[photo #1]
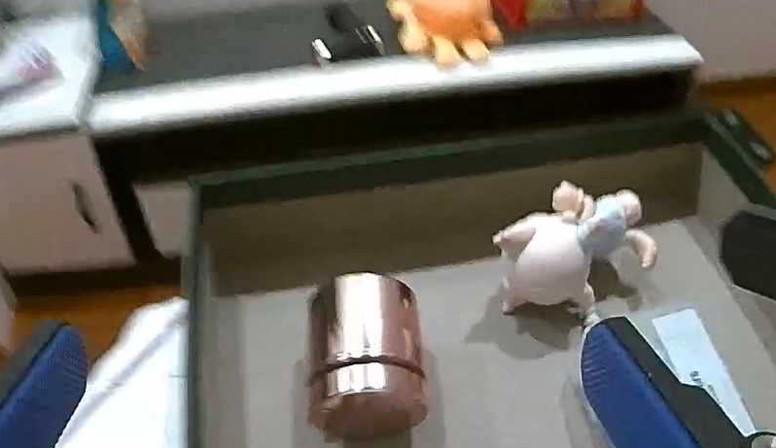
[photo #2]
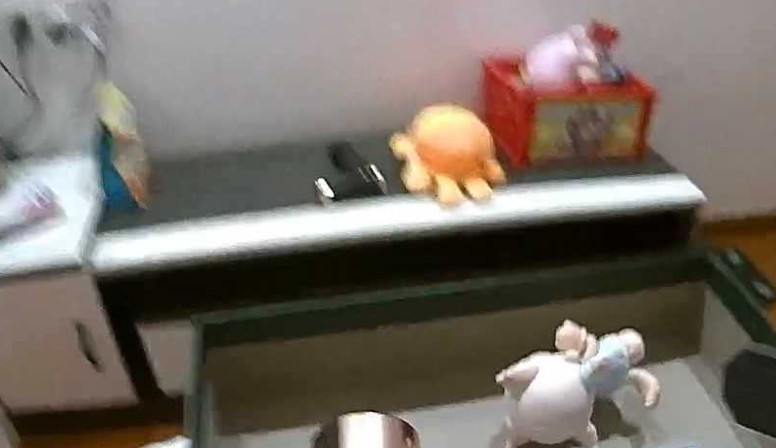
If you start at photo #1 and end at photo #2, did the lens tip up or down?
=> up
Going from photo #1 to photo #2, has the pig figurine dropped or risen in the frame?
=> dropped
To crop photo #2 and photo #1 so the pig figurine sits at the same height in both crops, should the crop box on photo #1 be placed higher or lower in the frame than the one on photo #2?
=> higher
